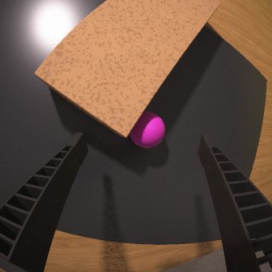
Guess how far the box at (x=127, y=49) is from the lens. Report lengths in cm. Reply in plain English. The camera sees the box at (x=127, y=49) at a depth of 13.3 cm.
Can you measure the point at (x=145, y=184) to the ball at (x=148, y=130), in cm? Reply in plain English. Between the point at (x=145, y=184) and the ball at (x=148, y=130), the distance is 8.2 cm.
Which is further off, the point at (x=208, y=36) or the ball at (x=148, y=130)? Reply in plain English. For the point at (x=208, y=36) versus the ball at (x=148, y=130), the deeper object is the point at (x=208, y=36).
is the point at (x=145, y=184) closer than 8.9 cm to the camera no
